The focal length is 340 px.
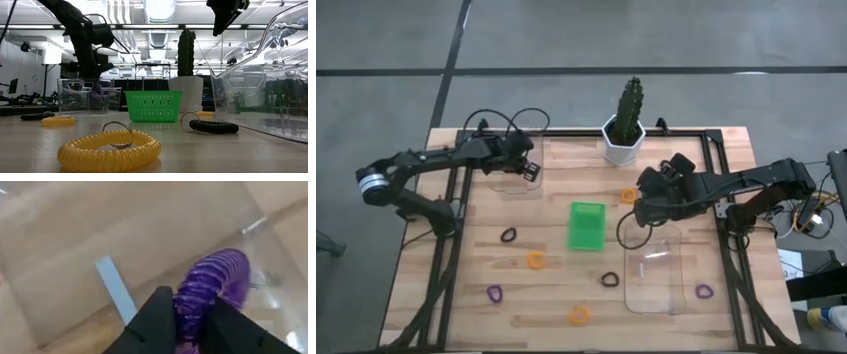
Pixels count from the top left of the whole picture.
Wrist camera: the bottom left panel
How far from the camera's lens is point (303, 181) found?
0.191 m

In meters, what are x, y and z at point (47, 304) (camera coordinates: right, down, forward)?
(-0.061, 0.021, 0.199)

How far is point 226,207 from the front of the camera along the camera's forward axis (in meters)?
0.193

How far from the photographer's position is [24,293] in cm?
20.1

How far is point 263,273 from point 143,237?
0.231 ft

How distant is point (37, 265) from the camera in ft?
0.660

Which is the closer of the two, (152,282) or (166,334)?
(166,334)

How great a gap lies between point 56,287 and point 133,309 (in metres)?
0.048

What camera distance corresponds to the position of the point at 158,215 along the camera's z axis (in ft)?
0.645

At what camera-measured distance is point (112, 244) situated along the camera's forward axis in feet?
0.649

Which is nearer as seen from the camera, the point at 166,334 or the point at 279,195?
the point at 166,334

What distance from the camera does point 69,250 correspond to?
0.200 m

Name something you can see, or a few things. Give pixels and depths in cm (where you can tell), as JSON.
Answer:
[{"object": "purple keychain", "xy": [210, 293], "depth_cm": 9.9}, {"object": "clear tray", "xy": [61, 189]}]

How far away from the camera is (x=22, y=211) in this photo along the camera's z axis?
0.205 metres

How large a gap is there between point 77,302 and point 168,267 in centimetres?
5.6

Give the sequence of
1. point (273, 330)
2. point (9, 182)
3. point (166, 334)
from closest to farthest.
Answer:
point (166, 334) → point (273, 330) → point (9, 182)

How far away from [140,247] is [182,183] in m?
0.045

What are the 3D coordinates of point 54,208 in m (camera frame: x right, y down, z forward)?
(-0.060, -0.035, 0.203)
